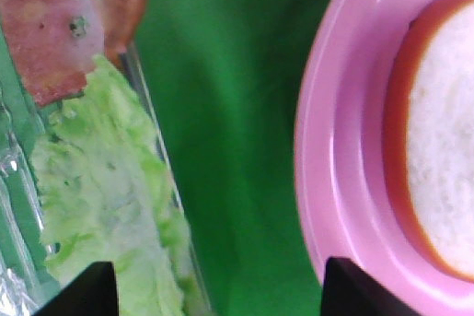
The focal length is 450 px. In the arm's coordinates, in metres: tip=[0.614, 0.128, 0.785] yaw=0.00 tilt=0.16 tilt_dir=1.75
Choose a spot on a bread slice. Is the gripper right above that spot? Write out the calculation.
Bread slice: at (449, 104)
Spot straight below the gripper: (218, 228)
Error right in the image ≈ 0.070 m
Error up in the image ≈ 0.049 m
Image right, in the arm's axes = (cos(yaw), sin(yaw)) = (cos(0.00), sin(0.00)) = (1.000, 0.000)
Image up, in the arm's axes = (-sin(yaw), cos(yaw)) = (0.000, 1.000)
Move = error right * image right + error up * image up = 0.070 * (1.000, 0.000) + 0.049 * (0.000, 1.000) = (0.070, 0.049) m
New position = tip + move = (0.614, 0.128) + (0.070, 0.049) = (0.684, 0.177) m
Distance to move = sqrt(0.070^2 + 0.049^2) = 0.085 m
Lined up (within 0.02 m)? 0.085 >= 0.02, so no
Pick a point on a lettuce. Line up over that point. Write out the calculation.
Lettuce: at (101, 173)
Spot straight below the gripper: (218, 228)
Error right in the image ≈ -0.042 m
Error up in the image ≈ 0.020 m
Image right, in the arm's axes = (cos(yaw), sin(yaw)) = (cos(0.00), sin(0.00)) = (1.000, 0.000)
Image up, in the arm's axes = (-sin(yaw), cos(yaw)) = (0.000, 1.000)
Move = error right * image right + error up * image up = -0.042 * (1.000, 0.000) + 0.020 * (0.000, 1.000) = (-0.042, 0.020) m
New position = tip + move = (0.614, 0.128) + (-0.042, 0.020) = (0.572, 0.148) m
Distance to move = sqrt((-0.042)^2 + 0.020^2) = 0.047 m
Lined up to begin with (within 0.02 m)? 0.047 >= 0.02, so no
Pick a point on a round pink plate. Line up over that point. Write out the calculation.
Round pink plate: at (344, 210)
Spot straight below the gripper: (218, 228)
Error right in the image ≈ 0.043 m
Error up in the image ≈ 0.013 m
Image right, in the arm's axes = (cos(yaw), sin(yaw)) = (cos(0.00), sin(0.00)) = (1.000, 0.000)
Image up, in the arm's axes = (-sin(yaw), cos(yaw)) = (0.000, 1.000)
Move = error right * image right + error up * image up = 0.043 * (1.000, 0.000) + 0.013 * (0.000, 1.000) = (0.043, 0.013) m
New position = tip + move = (0.614, 0.128) + (0.043, 0.013) = (0.657, 0.141) m
Distance to move = sqrt(0.043^2 + 0.013^2) = 0.045 m
Lined up to begin with (within 0.02 m)? 0.045 >= 0.02, so no
